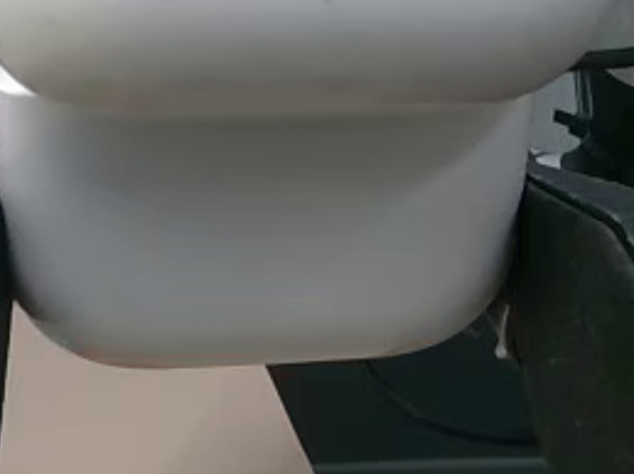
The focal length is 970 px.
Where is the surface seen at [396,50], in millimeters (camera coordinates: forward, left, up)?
(72, -6, 14)

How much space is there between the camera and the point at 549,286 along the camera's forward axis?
0.092 meters

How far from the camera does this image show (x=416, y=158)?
85mm

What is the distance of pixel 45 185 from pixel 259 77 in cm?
2.3

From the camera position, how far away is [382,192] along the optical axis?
0.283 feet

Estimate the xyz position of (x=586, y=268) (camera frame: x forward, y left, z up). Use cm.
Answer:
(8.4, -2.2, -0.2)

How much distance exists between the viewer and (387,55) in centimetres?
7.2

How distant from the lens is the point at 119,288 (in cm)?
8.7

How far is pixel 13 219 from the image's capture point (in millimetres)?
85

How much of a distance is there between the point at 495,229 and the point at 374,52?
0.027m

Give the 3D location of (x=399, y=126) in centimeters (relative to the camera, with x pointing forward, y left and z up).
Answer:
(8.3, -0.7, 0.9)

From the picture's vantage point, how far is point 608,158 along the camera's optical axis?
346 mm

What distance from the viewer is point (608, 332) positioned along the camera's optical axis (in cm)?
7.9

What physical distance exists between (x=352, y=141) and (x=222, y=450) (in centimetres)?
34.7

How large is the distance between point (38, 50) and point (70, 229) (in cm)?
2.0

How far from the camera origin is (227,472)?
1.300ft
